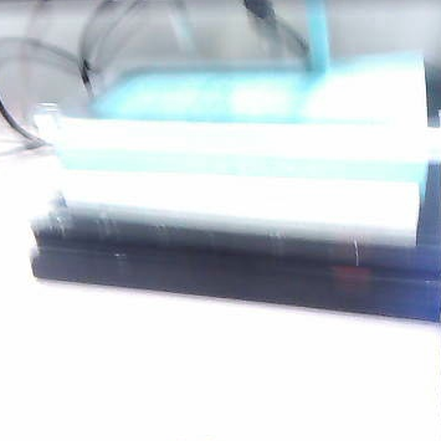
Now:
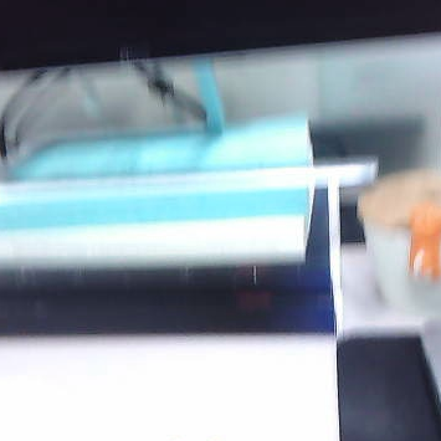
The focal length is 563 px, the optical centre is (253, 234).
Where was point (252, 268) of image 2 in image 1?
[353, 242]
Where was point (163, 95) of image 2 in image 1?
[261, 22]
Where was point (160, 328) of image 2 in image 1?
[245, 294]
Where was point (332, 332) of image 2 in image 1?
[438, 322]
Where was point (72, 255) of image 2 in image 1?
[156, 204]
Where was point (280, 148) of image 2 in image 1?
[392, 98]
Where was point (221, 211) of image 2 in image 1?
[323, 173]
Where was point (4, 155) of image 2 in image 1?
[86, 81]
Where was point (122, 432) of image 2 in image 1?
[204, 411]
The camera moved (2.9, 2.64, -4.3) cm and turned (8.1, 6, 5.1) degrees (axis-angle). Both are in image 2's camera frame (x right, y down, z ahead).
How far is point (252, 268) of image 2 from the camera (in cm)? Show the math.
In image 1: (353, 242)
Lens distortion: small
With the camera's turn undone = (353, 242) rotated by (-8.1, -6, -5.1) degrees = (298, 315)
Disparity in y = 315 - 268 = 47 px
Pixels from centre = 315 - 234 = 81 px
Depth = (focal length × move down - pixels from centre × move ahead) / disparity = (563 × 2.64 - 81 × (-4.3)) / 47 = (1486.32 - (-348.3)) / 47 = 1834.62 / 47 = 39.0 cm
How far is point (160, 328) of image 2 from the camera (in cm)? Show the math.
In image 1: (245, 294)
Lens distortion: small
With the camera's turn undone = (245, 294) rotated by (-8.1, -6, -5.1) degrees = (194, 380)
Disparity in y = 380 - 328 = 52 px
Pixels from centre = 380 - 234 = 146 px
Depth = (focal length × move down - pixels from centre × move ahead) / disparity = (563 × 2.64 - 146 × (-4.3)) / 52 = (1486.32 - (-627.8)) / 52 = 2114.12 / 52 = 40.7 cm
